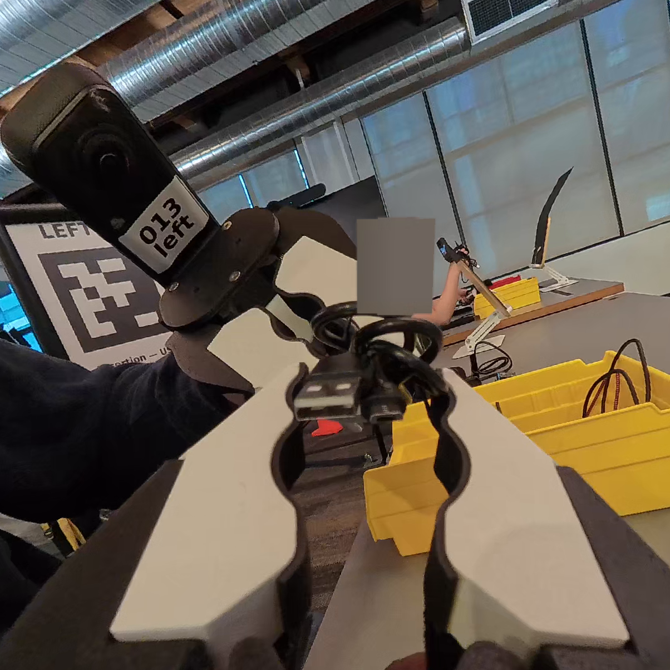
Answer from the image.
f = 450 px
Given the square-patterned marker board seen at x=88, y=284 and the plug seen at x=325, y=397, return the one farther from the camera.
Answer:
The square-patterned marker board
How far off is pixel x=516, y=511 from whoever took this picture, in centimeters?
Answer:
Roughly 7.5 centimeters
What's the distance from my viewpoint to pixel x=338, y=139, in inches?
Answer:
Roughly 196.9 inches
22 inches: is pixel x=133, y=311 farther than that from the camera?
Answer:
Yes
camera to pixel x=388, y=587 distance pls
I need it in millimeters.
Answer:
Roughly 371 millimeters
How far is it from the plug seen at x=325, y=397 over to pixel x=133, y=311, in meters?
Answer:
Roughly 0.758 meters
